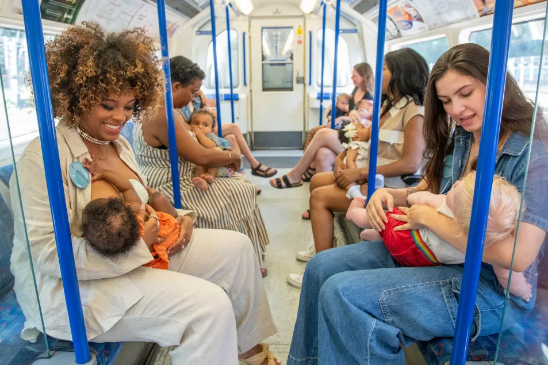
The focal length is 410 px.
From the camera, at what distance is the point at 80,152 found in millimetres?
1578

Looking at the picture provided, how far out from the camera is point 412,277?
147 centimetres

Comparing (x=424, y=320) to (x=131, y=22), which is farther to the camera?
(x=131, y=22)

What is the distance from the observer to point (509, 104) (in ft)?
4.68

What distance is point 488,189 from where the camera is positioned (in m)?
1.09

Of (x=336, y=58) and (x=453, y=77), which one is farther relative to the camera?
(x=336, y=58)

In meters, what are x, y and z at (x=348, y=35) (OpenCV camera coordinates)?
(1.32, -2.58, 7.28)

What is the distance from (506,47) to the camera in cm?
102

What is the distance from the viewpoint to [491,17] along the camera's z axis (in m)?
3.41

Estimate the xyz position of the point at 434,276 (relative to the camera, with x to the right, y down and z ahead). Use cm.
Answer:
(57, 33, 147)

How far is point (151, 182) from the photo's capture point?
107 inches

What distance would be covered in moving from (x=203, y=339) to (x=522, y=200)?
110cm

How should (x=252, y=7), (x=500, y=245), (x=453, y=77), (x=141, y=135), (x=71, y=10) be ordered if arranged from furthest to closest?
(x=252, y=7), (x=71, y=10), (x=141, y=135), (x=453, y=77), (x=500, y=245)

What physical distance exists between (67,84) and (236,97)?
6.00 metres

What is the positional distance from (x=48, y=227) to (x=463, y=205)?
1.34 metres

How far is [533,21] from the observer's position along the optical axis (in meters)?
2.45

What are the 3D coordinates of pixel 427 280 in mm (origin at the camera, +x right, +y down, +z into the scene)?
(540, 346, 1455)

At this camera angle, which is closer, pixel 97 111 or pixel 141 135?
pixel 97 111

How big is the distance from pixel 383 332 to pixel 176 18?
571 centimetres

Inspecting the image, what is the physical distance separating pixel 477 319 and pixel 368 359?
38 centimetres

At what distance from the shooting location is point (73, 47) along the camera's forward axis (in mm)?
1567

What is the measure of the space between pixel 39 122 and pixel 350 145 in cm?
227

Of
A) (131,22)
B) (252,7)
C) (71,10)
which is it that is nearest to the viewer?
(71,10)
